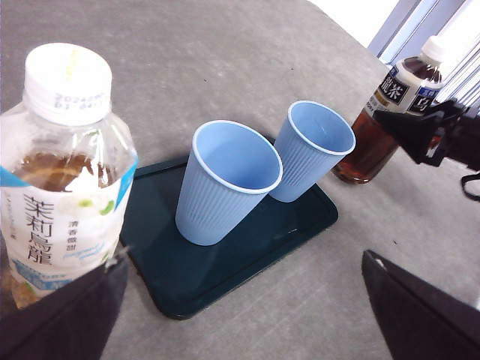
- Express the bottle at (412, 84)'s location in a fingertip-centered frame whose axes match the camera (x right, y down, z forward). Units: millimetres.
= (183, -136, 255)
